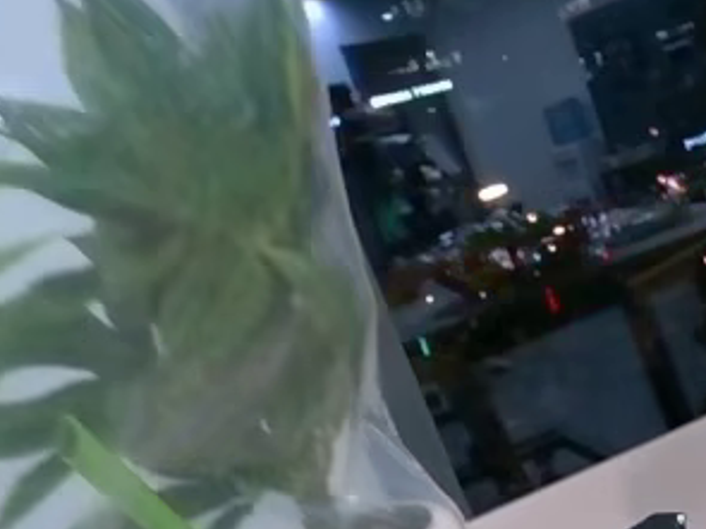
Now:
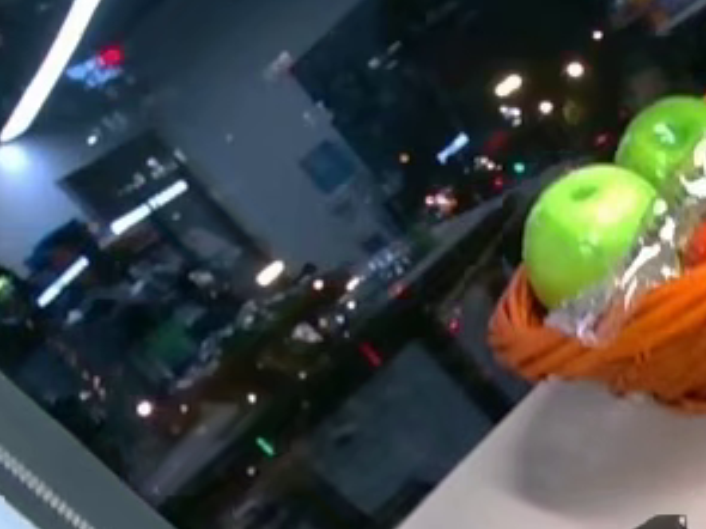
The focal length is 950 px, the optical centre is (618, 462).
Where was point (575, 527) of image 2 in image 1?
out of view
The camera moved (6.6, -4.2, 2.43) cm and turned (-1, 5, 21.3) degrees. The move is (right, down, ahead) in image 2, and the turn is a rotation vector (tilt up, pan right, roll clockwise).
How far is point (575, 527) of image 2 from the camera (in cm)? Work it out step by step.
Same point in image 1: out of view, so can't triangulate
Depth ≈ 35.2 cm
